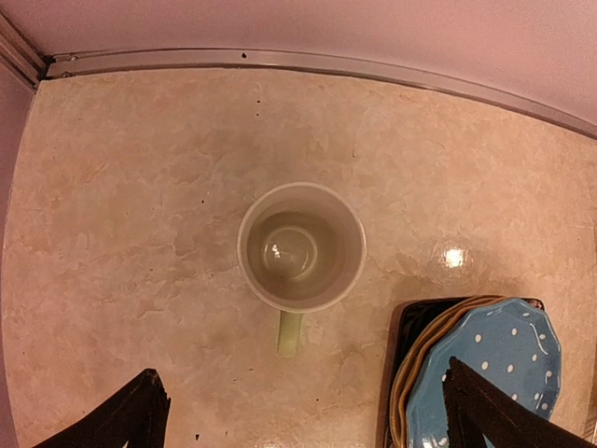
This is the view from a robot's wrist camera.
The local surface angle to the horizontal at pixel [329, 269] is 85 deg.
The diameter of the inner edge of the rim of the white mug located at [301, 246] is 7.5 centimetres.
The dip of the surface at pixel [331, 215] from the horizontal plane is 84 deg.
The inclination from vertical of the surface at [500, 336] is 87 deg.
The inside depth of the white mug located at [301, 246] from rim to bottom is 10.1 centimetres.
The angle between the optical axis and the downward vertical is 10 deg.
